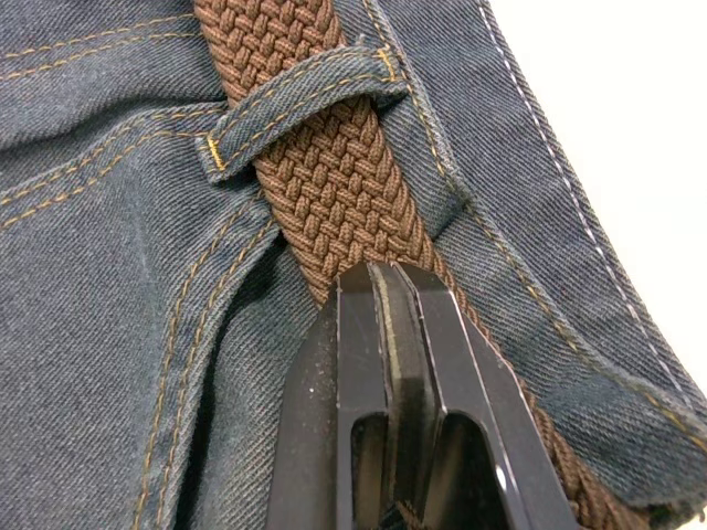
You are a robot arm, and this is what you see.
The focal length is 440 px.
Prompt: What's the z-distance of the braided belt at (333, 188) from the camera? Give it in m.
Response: About 0.093 metres.

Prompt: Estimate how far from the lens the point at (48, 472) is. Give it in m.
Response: About 0.089 metres.

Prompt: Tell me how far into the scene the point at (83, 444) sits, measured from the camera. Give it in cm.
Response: About 9.0 centimetres.

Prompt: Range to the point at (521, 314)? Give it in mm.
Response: About 90 millimetres.

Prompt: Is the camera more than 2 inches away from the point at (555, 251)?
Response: Yes.

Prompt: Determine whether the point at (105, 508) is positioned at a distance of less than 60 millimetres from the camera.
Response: No.

